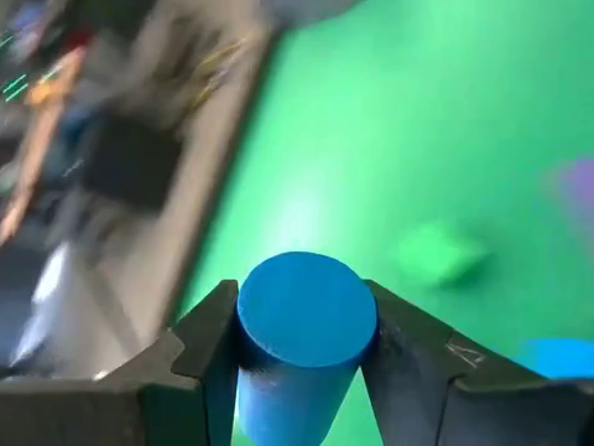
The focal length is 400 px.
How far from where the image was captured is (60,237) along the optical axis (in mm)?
3150

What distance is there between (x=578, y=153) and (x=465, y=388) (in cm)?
22.6

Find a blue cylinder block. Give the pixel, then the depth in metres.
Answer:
[306, 325], 0.082 metres

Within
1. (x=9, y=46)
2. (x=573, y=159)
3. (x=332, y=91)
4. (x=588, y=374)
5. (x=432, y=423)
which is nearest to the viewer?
(x=432, y=423)

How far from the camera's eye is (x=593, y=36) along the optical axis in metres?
0.25

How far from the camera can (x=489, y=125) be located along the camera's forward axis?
0.27 m

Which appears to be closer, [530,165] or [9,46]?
[530,165]

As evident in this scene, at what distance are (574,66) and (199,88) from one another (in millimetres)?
2921

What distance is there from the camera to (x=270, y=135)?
46.3 centimetres

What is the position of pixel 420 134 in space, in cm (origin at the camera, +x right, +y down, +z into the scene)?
(9.2, -6.7, 31.2)

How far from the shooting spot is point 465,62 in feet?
0.99

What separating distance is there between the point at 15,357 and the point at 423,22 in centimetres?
393.7

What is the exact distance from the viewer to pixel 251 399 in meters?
0.10

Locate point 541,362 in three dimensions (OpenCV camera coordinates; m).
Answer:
(0.117, 0.067, 0.200)

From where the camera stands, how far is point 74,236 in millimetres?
3154

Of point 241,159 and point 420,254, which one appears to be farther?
point 241,159

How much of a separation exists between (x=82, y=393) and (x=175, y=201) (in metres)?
2.72

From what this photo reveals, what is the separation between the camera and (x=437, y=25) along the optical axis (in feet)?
1.09
